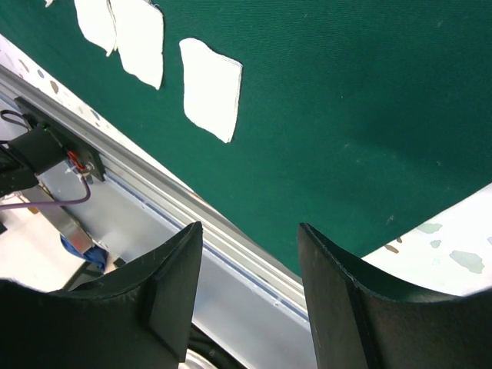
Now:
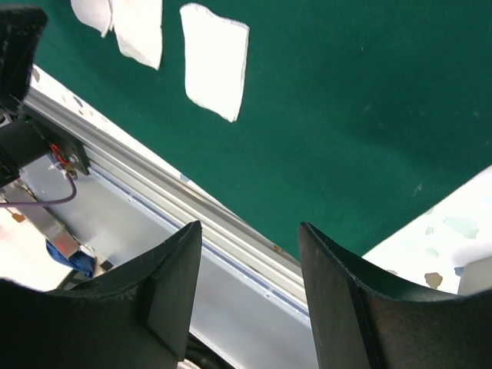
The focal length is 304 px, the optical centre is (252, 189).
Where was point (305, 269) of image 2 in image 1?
on the gripper
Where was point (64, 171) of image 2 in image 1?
[79, 175]
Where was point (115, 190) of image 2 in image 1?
[129, 196]
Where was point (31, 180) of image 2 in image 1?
[48, 180]
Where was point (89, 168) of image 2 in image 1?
[104, 175]
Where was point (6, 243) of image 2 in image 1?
[22, 233]
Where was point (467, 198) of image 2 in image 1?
[472, 237]
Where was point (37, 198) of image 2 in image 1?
[54, 197]
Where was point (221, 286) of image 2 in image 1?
[230, 291]
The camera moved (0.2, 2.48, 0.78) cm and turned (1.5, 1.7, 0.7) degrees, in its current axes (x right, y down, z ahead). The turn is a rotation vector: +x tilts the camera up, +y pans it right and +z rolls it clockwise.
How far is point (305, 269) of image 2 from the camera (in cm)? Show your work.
In image 1: it moves with the camera, so can't triangulate
Depth by eye ≈ 12.8 cm
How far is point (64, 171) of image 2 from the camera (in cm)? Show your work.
In image 1: (79, 175)
Lens distortion: small
Without the rotation = (79, 175) rotated by (-1.5, -1.7, -0.7) degrees = (67, 185)
Disparity in y = 185 − 171 = 14 px
Pixels from centre = 185 − 189 = -4 px
Depth = (focal length × move down − pixels from centre × move ahead) / disparity = (304 × 2.48 − (-4) × 0.78) / 14 = (753.92 − (-3.12)) / 14 = 757.04 / 14 = 54.1 cm
